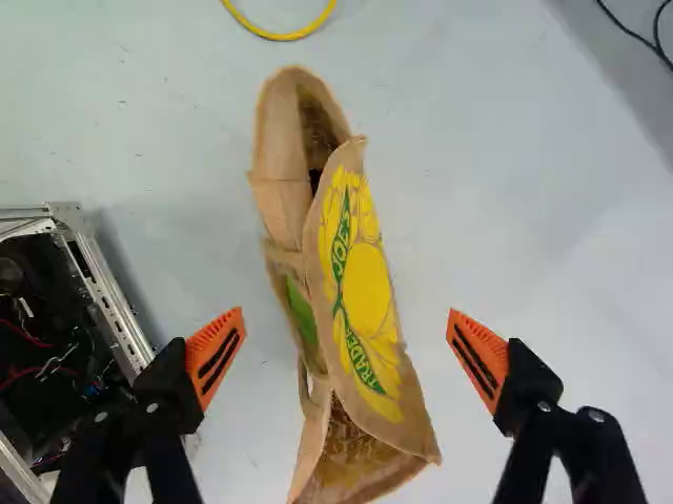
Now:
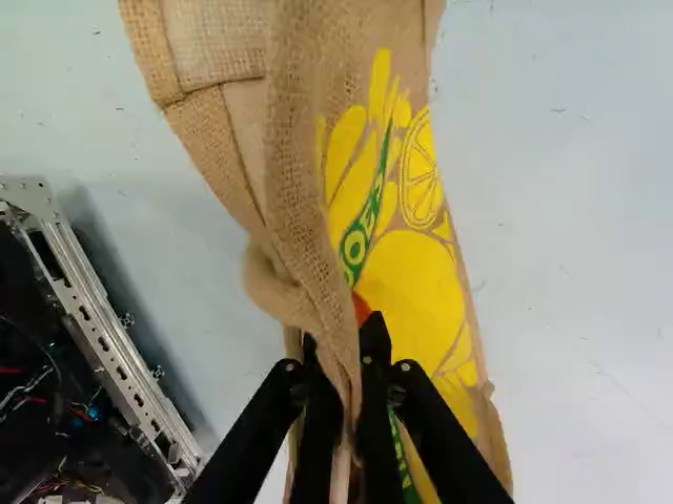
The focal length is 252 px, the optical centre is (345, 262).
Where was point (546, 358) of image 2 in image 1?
[440, 327]
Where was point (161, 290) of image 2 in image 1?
[161, 287]
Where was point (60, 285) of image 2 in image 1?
[89, 281]
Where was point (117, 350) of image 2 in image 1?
[128, 331]
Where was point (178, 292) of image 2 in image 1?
[175, 288]
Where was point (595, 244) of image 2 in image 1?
[460, 250]
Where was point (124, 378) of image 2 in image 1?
[133, 353]
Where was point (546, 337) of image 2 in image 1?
[438, 312]
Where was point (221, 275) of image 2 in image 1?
[210, 274]
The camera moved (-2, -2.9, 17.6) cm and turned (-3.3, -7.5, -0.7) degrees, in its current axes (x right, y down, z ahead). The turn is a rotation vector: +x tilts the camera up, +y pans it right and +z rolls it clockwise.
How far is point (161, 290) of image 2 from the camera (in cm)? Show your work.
Same point in image 1: (161, 287)
Lens distortion: small
Corrected for the turn = (161, 287) rotated by (3.3, 7.5, 0.7) degrees = (208, 269)
Disparity in x = 208 - 161 = 47 px
Pixels from centre = 208 - 345 = -137 px
Depth = (focal length * move right - pixels from centre * move ahead) / disparity = (252 * (-2) - (-137) * 17.6) / 47 = (-504 - (-2411.2)) / 47 = 1907.2 / 47 = 40.6 cm
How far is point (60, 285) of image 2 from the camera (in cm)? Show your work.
Same point in image 1: (89, 281)
Lens distortion: too large to triangulate
Depth by eye: about 32.3 cm
